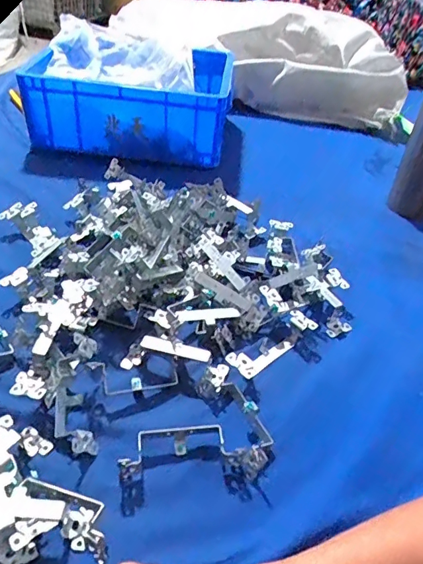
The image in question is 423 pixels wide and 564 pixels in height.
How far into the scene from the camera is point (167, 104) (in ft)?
2.327

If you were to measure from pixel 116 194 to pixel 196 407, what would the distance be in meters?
0.326

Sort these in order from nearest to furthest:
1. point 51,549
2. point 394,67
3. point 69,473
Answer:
point 51,549 → point 69,473 → point 394,67

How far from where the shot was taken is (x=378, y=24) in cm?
133.0

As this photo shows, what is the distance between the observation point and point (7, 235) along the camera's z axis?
0.599 meters

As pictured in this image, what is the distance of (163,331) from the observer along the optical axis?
484 mm

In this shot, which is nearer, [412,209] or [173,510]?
[173,510]

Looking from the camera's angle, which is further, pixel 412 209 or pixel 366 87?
pixel 366 87

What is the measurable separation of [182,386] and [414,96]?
0.762 meters

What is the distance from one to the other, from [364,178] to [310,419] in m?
0.551

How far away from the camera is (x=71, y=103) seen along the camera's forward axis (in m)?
0.722

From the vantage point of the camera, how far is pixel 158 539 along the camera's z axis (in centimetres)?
35.4

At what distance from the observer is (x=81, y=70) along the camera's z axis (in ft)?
2.557

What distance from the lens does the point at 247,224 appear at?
2.069 feet

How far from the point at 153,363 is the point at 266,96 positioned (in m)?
0.700

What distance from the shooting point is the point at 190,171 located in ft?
2.565

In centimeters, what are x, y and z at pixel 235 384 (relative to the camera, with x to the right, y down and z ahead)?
(2.4, 10.1, 45.4)

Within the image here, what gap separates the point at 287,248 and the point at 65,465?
376 millimetres

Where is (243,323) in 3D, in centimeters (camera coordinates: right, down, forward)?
(3.6, 4.7, 52.3)

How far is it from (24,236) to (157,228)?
0.651 feet

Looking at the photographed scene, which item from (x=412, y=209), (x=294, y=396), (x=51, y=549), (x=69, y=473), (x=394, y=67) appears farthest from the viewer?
(x=394, y=67)

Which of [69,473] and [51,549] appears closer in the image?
[51,549]

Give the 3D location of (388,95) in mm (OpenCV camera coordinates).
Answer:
(342, -361, 880)
